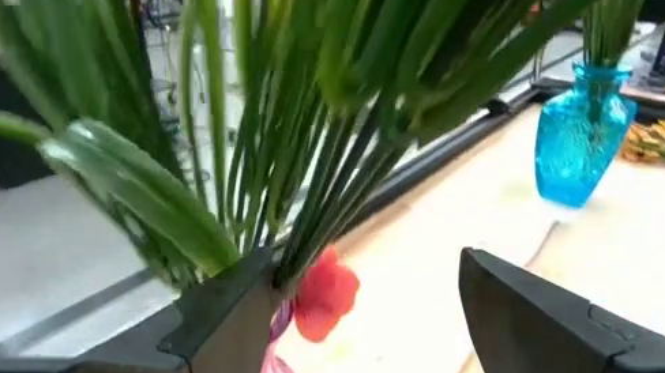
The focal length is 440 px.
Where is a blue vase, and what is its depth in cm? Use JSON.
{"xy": [586, 117], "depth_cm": 37.7}
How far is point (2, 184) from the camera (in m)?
2.181
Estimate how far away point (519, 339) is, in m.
0.079
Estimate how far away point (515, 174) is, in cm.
46.7
